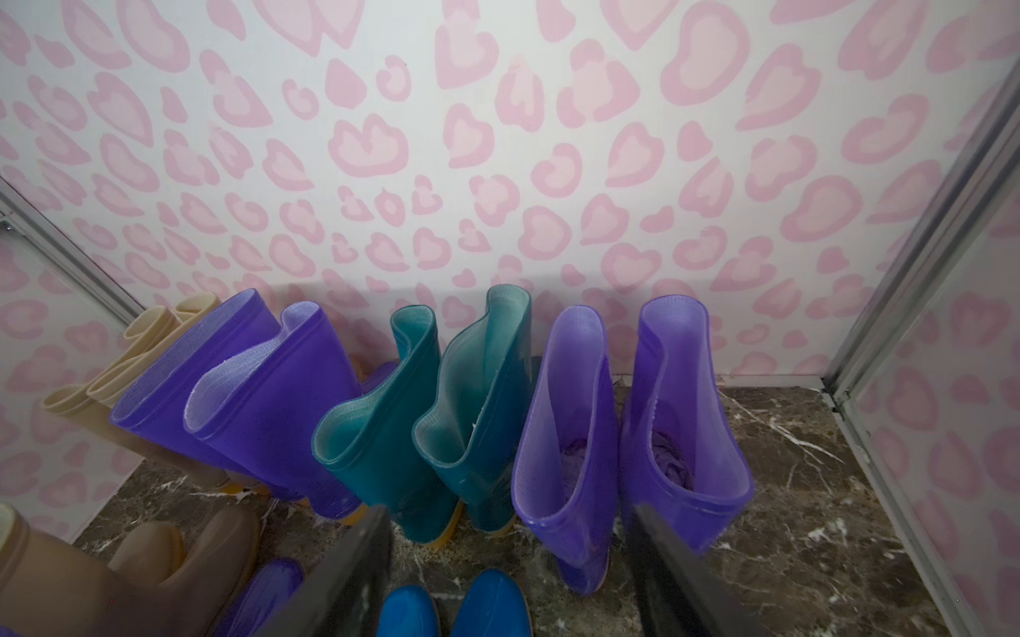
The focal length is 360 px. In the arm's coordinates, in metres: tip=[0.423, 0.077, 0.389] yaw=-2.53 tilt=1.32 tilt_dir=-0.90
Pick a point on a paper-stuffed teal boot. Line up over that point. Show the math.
Paper-stuffed teal boot: at (486, 414)
Going straight down, the gripper lands: below the picture
Error right in the picture: about -0.038 m
Error up in the picture: about 0.110 m
Picture right, in the arm's axes = (cos(yaw), sin(yaw)) = (cos(-2.53), sin(-2.53)) = (-0.819, -0.574)
Picture up, in the arm's axes = (-sin(yaw), cos(yaw)) = (0.574, -0.819)
Move = error right * picture right + error up * picture up = -0.038 * (-0.819, -0.574) + 0.110 * (0.574, -0.819) = (0.094, -0.068) m
Target = tip + move = (0.423, 0.077) + (0.094, -0.068) = (0.517, 0.009) m
Length of the move = sqrt(0.094^2 + (-0.068)^2) = 0.116 m
Lined up before moving (within 0.02 m)? 0.116 >= 0.02, so no
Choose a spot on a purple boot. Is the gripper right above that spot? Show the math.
Purple boot: at (579, 540)
Going straight down, the gripper lands: below the picture
Error right in the picture: about 0.015 m
Error up in the picture: about 0.048 m
Picture right, in the arm's axes = (cos(yaw), sin(yaw)) = (cos(-2.53), sin(-2.53)) = (-0.819, -0.574)
Picture up, in the arm's axes = (-sin(yaw), cos(yaw)) = (0.574, -0.819)
Move = error right * picture right + error up * picture up = 0.015 * (-0.819, -0.574) + 0.048 * (0.574, -0.819) = (0.015, -0.048) m
Target = tip + move = (0.423, 0.077) + (0.015, -0.048) = (0.438, 0.029) m
Length of the move = sqrt(0.015^2 + (-0.048)^2) = 0.050 m
Lined up (within 0.02 m)? 0.050 >= 0.02, so no
